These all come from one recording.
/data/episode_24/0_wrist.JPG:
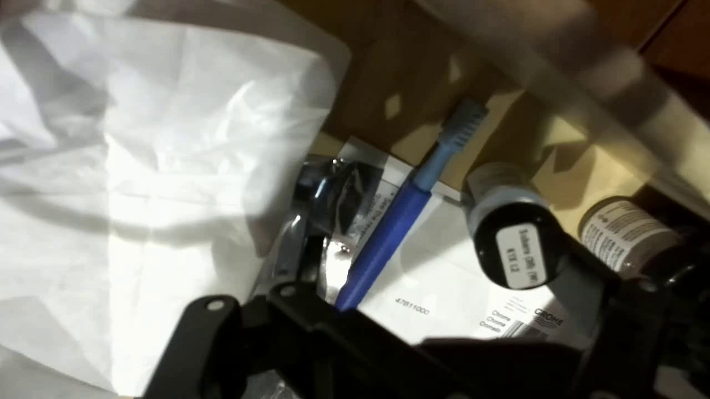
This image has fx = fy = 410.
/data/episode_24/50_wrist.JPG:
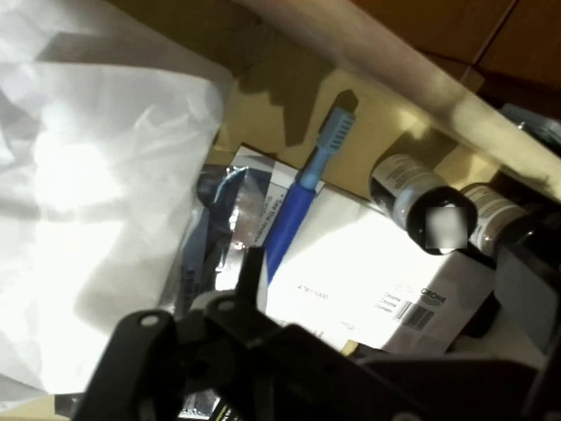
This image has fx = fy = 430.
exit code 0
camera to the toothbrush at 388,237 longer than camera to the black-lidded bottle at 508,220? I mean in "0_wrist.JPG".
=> Yes
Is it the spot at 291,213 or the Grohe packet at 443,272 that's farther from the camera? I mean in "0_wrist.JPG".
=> The Grohe packet at 443,272
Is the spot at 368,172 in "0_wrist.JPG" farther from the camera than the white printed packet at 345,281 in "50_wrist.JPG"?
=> No
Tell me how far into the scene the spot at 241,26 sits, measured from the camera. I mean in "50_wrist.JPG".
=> 169 mm
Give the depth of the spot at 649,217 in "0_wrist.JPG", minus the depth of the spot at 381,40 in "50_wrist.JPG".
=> 72 mm
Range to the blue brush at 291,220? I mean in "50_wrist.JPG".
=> 206 mm
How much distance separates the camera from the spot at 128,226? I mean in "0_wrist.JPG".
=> 117 mm
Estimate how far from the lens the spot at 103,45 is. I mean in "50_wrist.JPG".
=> 151 mm
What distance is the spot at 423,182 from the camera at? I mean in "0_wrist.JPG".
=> 164 mm
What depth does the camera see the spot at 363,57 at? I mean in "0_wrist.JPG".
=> 142 mm
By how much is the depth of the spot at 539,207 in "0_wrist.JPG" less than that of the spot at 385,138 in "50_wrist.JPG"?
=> 68 mm
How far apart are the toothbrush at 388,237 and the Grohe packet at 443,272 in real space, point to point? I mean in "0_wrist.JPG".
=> 45 mm
